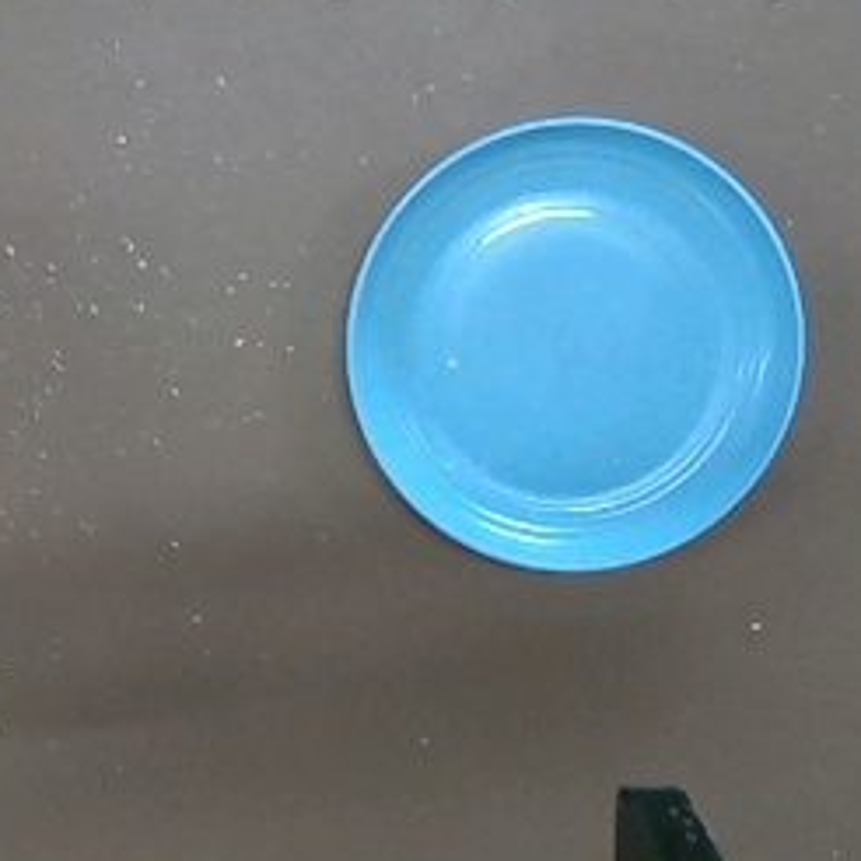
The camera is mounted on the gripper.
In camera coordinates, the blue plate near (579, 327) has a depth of 602 mm.
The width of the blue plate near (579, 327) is 197 mm.
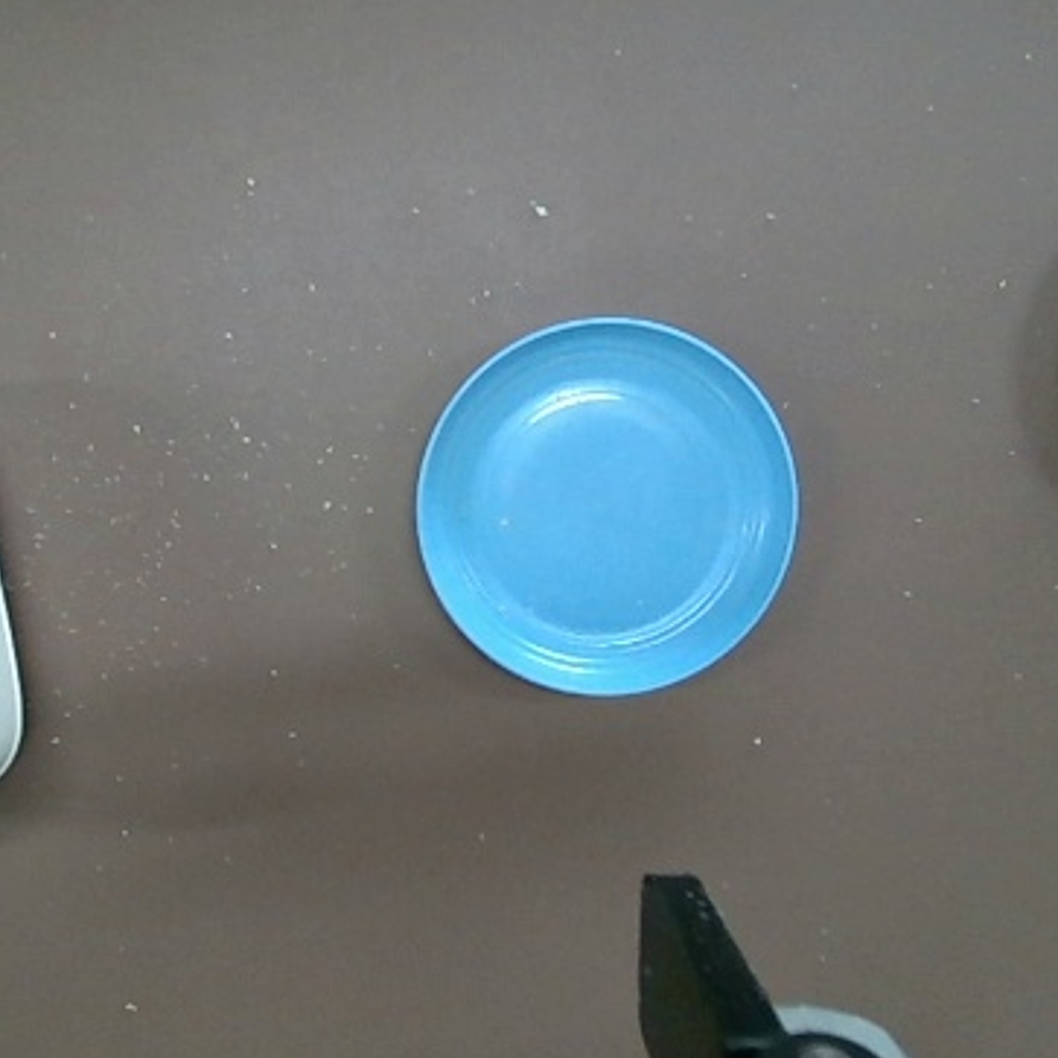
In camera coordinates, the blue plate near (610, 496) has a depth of 602 mm.
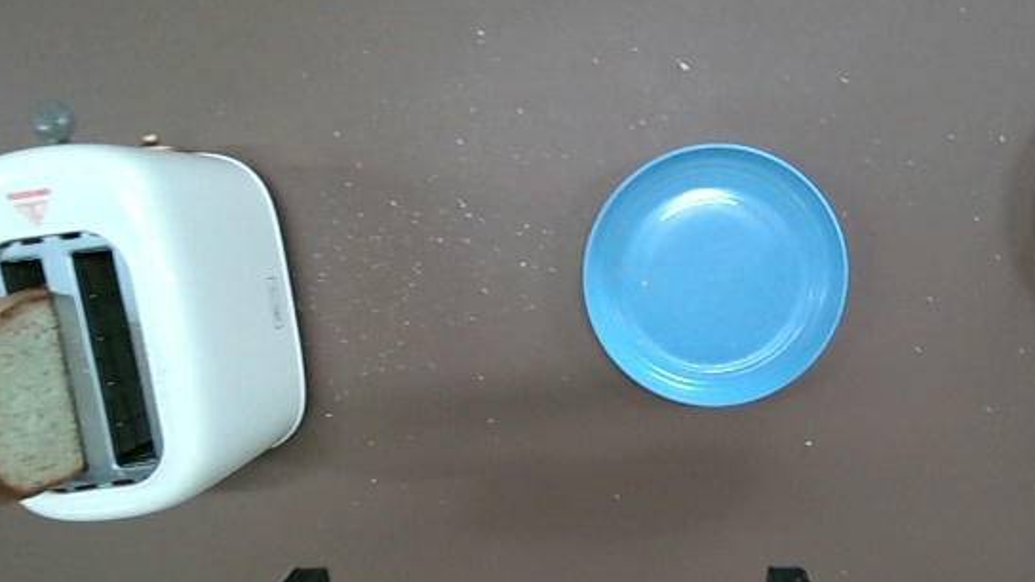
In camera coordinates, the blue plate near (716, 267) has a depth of 567 mm.
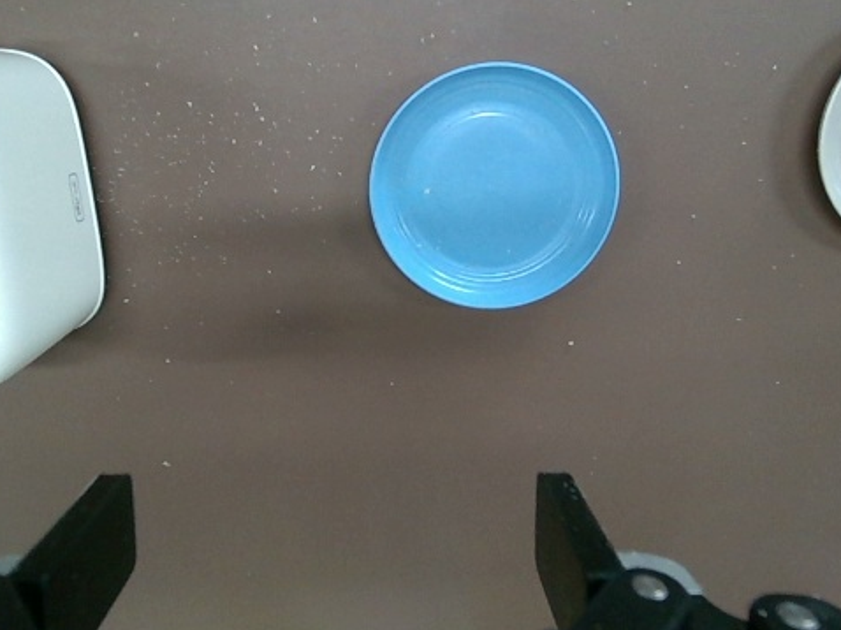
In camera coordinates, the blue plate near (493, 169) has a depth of 552 mm.
